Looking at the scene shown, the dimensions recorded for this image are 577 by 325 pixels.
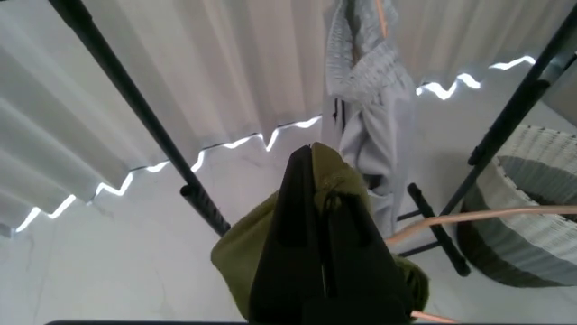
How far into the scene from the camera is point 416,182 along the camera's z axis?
1.321m

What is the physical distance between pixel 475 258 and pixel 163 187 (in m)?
1.410

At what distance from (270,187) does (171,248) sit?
52.0 cm

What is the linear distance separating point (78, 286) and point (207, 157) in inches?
31.54

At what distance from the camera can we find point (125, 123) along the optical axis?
1.293 meters

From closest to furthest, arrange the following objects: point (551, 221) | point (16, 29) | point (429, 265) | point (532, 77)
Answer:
point (532, 77) → point (551, 221) → point (16, 29) → point (429, 265)

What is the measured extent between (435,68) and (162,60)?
4.458ft

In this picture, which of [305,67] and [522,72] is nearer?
[305,67]

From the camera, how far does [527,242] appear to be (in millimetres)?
828

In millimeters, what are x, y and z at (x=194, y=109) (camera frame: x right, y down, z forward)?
(-426, -250, 1347)

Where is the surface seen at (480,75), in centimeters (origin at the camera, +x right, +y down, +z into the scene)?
(108.0, -49.4, 161.5)

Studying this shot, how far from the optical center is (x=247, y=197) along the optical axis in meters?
1.390

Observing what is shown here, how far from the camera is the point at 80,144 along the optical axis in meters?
1.271

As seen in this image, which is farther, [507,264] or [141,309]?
[141,309]

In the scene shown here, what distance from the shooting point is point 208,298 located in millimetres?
1153

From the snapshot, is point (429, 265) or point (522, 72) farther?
point (522, 72)

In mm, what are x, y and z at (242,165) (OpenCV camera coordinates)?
(-224, 9, 1507)

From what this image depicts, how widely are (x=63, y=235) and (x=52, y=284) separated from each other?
236 mm

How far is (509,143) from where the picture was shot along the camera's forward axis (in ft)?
3.151

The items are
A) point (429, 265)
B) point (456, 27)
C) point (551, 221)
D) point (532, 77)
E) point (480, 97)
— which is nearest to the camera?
point (532, 77)

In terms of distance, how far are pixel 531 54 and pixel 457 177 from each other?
3.264 feet

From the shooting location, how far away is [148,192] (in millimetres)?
1484

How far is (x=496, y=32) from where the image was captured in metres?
1.424
